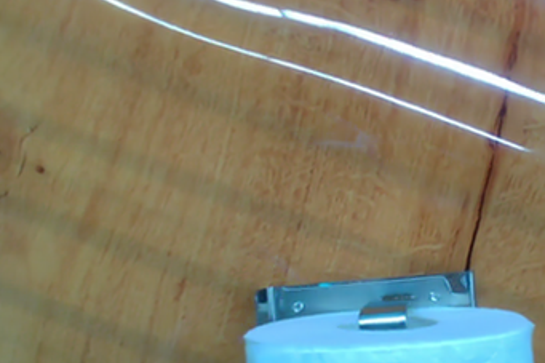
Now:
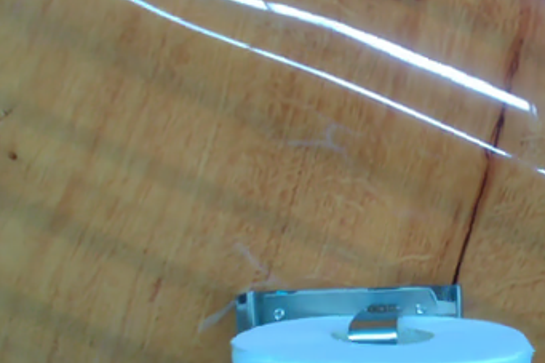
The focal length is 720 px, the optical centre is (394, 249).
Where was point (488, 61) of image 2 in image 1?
[486, 54]
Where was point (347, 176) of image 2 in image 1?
[357, 172]
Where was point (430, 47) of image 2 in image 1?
[430, 44]
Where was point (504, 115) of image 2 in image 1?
[506, 105]
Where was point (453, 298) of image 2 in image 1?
[465, 286]
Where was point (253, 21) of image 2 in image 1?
[260, 29]
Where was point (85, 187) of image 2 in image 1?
[109, 196]
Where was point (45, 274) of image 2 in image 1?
[75, 280]
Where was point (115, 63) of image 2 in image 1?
[133, 76]
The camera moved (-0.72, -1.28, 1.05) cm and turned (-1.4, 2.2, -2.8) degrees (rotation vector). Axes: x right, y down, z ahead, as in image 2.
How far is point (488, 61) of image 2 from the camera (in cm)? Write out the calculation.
Same point in image 1: (486, 54)
Lens distortion: small
Corrected for the turn = (486, 54) rotated by (1.4, -2.2, 2.8) degrees = (468, 40)
Disparity in y = 40 - 61 = -21 px
Pixels from centre = 40 - 249 = -209 px
Depth = (focal length * move down - pixels from centre * move ahead) / disparity = (720 * (-1.28) - (-209) * 1.05) / (-21) = (-921.6 - (-219.45)) / (-21) = -702.15 / (-21) = 33.4 cm
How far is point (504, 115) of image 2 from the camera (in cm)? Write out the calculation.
Same point in image 1: (506, 105)
Lens distortion: small
Corrected for the turn = (506, 105) rotated by (1.4, -2.2, 2.8) degrees = (486, 92)
Disparity in y = 92 - 115 = -23 px
Pixels from centre = 92 - 249 = -157 px
Depth = (focal length * move down - pixels from centre * move ahead) / disparity = (720 * (-1.28) - (-157) * 1.05) / (-23) = (-921.6 - (-164.85)) / (-23) = -756.75 / (-23) = 32.9 cm
